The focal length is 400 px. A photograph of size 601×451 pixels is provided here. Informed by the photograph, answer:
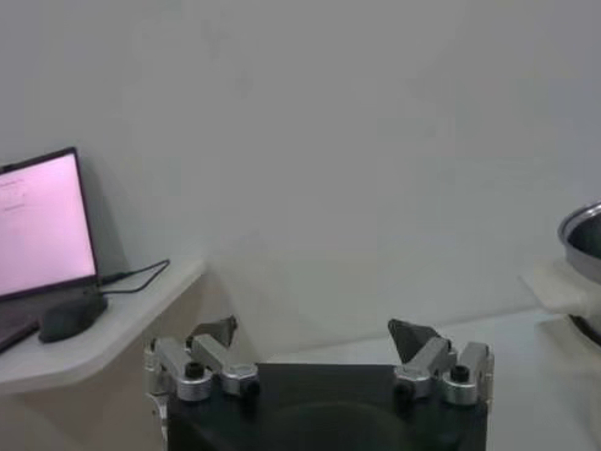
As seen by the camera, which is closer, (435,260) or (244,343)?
(435,260)

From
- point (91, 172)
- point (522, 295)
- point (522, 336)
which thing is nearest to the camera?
point (522, 336)

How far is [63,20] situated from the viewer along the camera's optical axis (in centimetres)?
67.6

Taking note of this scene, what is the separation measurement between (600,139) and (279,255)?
0.530 meters

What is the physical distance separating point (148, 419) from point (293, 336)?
1.189 ft

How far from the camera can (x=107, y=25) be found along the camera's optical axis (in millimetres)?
668

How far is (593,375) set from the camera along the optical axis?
1.034 ft

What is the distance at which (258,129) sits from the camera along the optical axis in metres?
0.668

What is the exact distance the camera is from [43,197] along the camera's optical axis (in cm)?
71.3

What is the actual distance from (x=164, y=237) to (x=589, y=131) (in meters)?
0.711

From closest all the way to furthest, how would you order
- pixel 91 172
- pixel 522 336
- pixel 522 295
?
pixel 522 336 < pixel 522 295 < pixel 91 172

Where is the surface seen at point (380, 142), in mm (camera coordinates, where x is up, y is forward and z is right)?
(132, 644, 127)

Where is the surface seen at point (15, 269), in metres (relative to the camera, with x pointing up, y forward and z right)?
(-0.079, 0.722, -0.516)

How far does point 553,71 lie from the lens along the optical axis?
58.9 cm

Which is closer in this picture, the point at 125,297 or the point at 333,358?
the point at 125,297

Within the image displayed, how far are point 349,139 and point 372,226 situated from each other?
14.7 centimetres

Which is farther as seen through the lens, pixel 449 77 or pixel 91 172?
pixel 91 172

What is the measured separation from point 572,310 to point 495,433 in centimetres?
21.3

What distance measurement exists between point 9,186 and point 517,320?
90.6 cm

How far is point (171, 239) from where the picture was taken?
728 mm

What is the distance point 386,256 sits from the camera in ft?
2.225

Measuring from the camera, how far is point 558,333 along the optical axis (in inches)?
14.36

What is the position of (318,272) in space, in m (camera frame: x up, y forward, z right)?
(-0.082, 0.701, 0.032)
